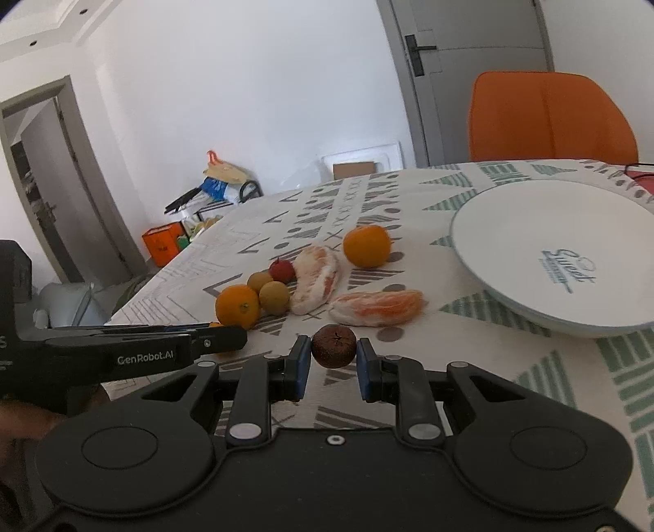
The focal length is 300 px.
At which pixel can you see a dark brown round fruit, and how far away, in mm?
(333, 346), 127 mm

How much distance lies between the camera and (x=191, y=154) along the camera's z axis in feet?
6.13

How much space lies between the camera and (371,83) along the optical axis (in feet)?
4.55

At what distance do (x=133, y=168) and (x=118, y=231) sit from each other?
56.7cm

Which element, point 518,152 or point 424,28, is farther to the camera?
point 424,28

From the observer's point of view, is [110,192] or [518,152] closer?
[518,152]

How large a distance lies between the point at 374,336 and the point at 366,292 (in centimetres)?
3.9

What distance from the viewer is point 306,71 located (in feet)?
4.65

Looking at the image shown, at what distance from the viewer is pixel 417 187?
1.293 ft

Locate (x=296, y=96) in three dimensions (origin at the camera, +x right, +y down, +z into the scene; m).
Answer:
(-0.225, -0.982, 1.516)

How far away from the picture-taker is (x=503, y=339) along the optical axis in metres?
0.17

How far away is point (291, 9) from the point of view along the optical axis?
120.0 centimetres

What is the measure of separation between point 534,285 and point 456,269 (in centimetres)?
6.6

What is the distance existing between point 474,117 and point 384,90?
3.401 ft

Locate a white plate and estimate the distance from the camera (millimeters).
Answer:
(510,245), 227 millimeters

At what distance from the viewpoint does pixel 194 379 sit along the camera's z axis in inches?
3.02

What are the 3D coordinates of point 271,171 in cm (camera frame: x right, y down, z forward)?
(-40.8, -62.7, 182.7)

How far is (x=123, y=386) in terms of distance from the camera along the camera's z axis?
0.678 feet

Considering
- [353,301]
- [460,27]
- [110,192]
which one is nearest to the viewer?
[353,301]
